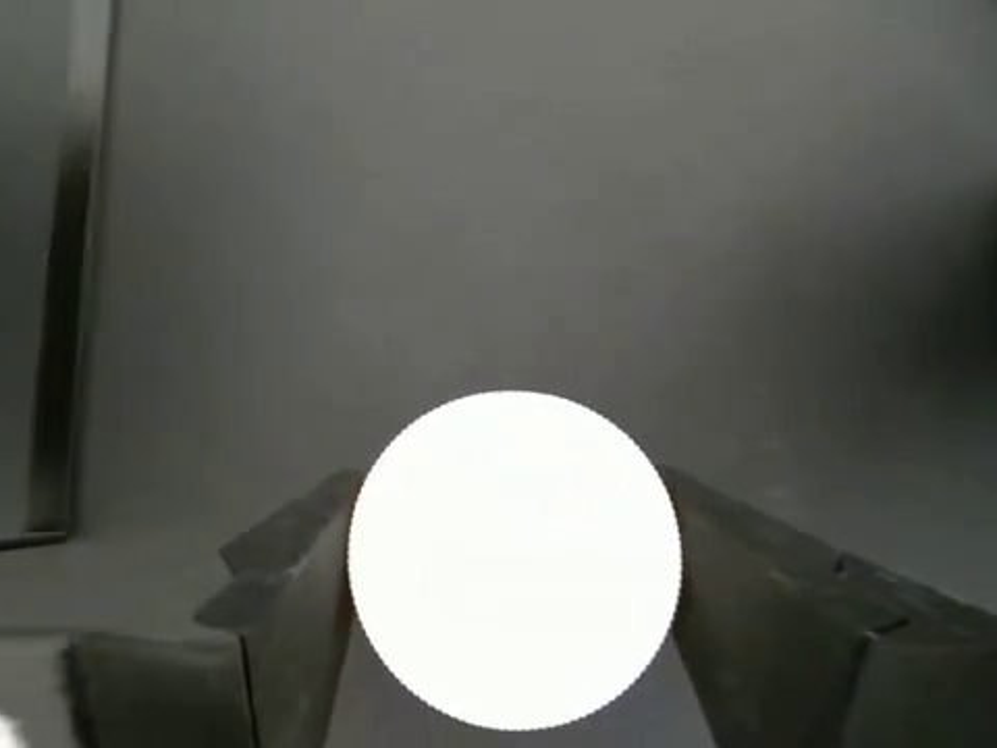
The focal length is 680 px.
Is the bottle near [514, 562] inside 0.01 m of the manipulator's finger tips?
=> No
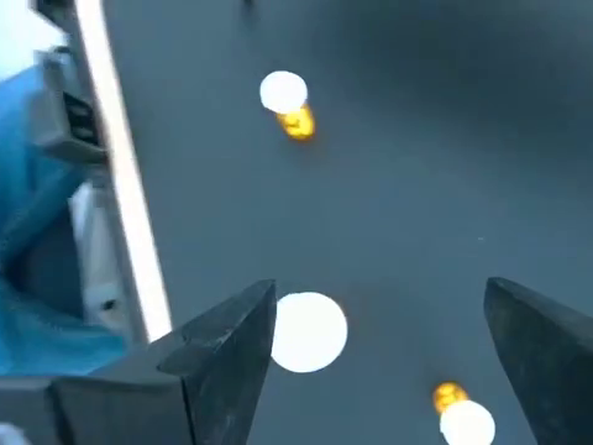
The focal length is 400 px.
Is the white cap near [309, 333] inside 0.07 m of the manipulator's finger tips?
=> No
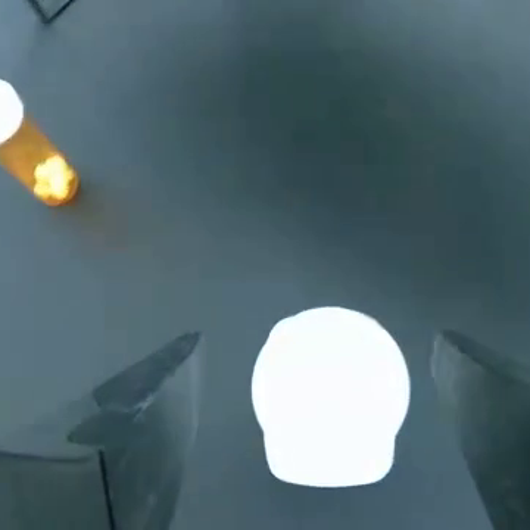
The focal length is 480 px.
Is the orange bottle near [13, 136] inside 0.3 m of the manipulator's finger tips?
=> Yes
